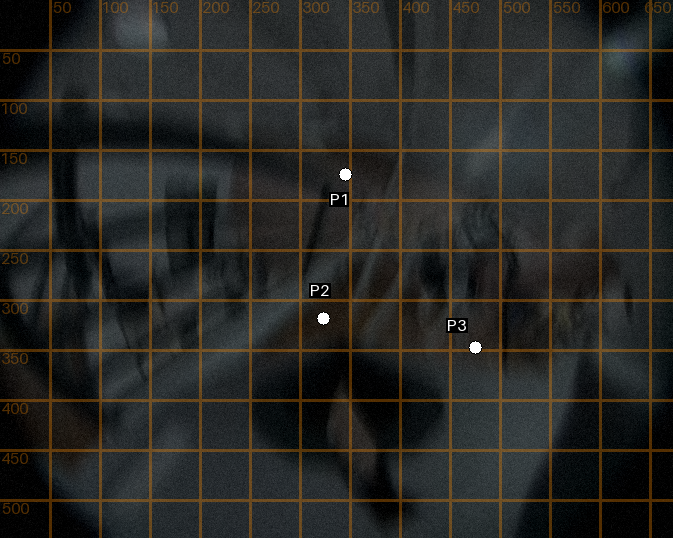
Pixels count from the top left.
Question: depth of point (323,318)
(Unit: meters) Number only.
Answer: 1.24

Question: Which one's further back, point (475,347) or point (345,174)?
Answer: point (345,174)

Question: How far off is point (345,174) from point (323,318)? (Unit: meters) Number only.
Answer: 3.87

